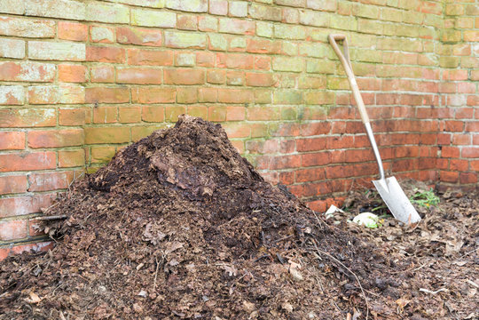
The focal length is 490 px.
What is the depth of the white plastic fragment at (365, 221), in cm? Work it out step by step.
Edges: (353, 217), (377, 224)
Actual size ≈ 18.6 cm
Size in pixels = √((377 - 353)² + (224 - 217)²) = 25 px
Distance = focal length × actual size / size in pixels = 490 × 18.6 / 25 = 364.6 cm
